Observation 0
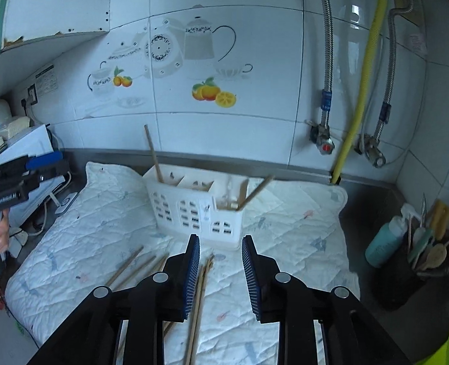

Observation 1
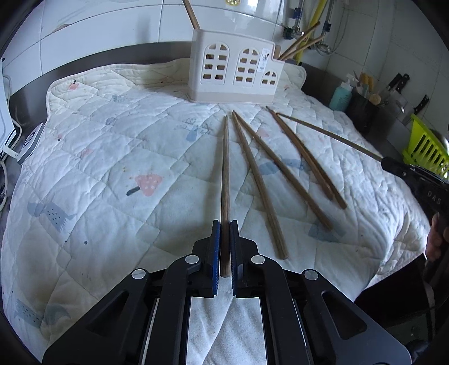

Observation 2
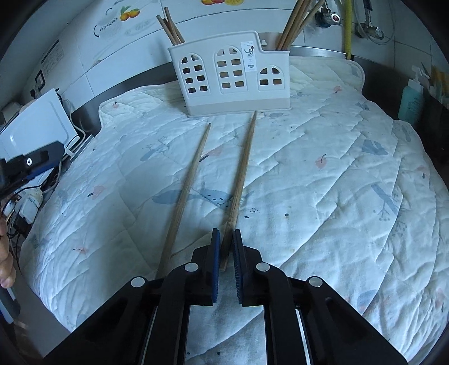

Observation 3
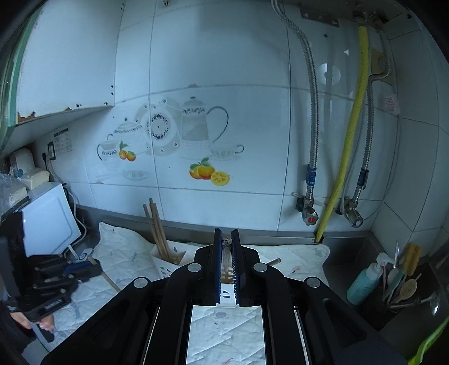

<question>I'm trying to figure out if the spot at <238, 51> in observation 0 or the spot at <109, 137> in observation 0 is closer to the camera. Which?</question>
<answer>the spot at <238, 51> in observation 0</answer>
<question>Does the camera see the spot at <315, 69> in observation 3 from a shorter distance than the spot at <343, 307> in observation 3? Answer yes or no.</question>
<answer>no</answer>
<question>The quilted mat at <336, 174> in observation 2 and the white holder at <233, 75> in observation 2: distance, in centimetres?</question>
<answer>~20.8cm</answer>
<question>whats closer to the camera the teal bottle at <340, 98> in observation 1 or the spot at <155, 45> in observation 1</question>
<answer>the spot at <155, 45> in observation 1</answer>
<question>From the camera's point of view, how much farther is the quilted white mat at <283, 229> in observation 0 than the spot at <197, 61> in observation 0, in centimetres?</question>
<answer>~7.0cm</answer>
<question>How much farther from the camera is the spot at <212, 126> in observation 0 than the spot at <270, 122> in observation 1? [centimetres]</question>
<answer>16.4cm</answer>
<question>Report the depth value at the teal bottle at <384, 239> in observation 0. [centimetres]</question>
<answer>~30.9cm</answer>
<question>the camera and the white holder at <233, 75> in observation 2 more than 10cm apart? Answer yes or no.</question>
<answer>yes</answer>
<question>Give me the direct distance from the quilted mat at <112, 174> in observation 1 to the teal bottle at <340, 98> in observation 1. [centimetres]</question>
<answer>~66.7cm</answer>
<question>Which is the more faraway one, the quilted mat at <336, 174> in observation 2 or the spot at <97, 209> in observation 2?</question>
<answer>the spot at <97, 209> in observation 2</answer>
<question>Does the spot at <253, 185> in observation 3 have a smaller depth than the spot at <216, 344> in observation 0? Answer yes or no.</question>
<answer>no</answer>
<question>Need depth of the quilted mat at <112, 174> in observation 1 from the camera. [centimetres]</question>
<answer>~15.4cm</answer>
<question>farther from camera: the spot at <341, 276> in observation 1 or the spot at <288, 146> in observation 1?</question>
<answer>the spot at <288, 146> in observation 1</answer>
